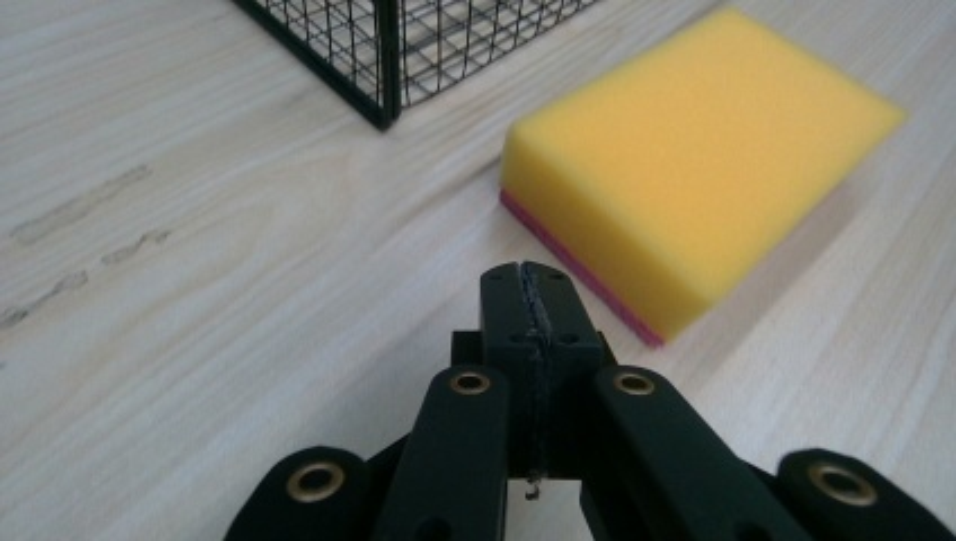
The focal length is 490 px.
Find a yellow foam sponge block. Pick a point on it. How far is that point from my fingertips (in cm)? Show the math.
Where the fingertips would meet: pixel (522, 298), depth ≈ 11.2 cm
Yellow foam sponge block: pixel (675, 163), depth ≈ 13.4 cm
Forward = object depth - fingertip depth = 13.4 - 11.2 = 2.2 cm
Right of the fingertips ≈ 4.4 cm
Down from the fingertips ≈ -3.6 cm
Distance = √(forward² + right² + down²) = √(2.2² + 4.4² + (-3.6)²) = 6.1 cm
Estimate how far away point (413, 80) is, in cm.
18.3
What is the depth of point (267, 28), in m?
0.19
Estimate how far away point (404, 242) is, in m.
0.15
